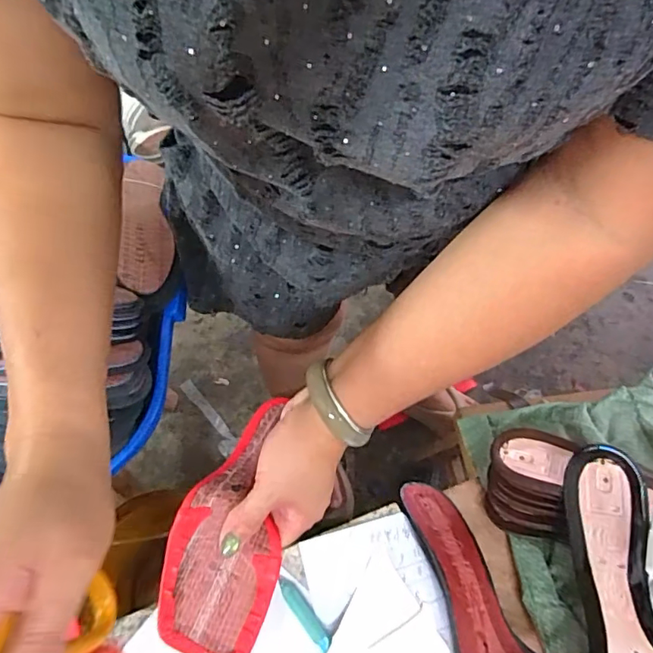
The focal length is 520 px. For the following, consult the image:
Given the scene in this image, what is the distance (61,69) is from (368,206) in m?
0.19

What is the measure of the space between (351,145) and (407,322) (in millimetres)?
129

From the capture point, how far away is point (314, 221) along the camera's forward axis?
0.33 m

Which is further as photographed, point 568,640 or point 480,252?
point 568,640

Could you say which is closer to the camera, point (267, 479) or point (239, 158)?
point (239, 158)

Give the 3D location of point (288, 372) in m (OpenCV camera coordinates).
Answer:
(-0.073, 0.087, 0.988)

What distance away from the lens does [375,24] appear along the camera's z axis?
0.606 feet

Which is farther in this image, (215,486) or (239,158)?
(215,486)

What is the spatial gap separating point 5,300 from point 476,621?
14.94 inches

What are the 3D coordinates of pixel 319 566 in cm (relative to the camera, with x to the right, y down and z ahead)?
(-0.5, 17.8, 38.3)

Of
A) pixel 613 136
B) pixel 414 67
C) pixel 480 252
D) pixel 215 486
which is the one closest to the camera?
pixel 414 67

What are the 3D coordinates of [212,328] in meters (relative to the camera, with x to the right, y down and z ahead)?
(-0.296, 0.006, 1.339)

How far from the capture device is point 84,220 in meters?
0.31

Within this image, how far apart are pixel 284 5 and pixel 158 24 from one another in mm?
48

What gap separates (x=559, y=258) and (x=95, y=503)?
26.8 centimetres

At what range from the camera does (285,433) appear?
37.5cm

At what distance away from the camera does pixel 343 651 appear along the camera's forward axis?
0.35 metres

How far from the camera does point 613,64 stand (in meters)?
0.17

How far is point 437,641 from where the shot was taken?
14.17 inches

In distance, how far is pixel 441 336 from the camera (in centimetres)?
32.1

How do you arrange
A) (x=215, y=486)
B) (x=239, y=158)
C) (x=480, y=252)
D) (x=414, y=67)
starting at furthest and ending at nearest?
(x=215, y=486) → (x=480, y=252) → (x=239, y=158) → (x=414, y=67)

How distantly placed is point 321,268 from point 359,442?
19.2 centimetres

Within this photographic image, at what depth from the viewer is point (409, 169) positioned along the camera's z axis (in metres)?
0.24
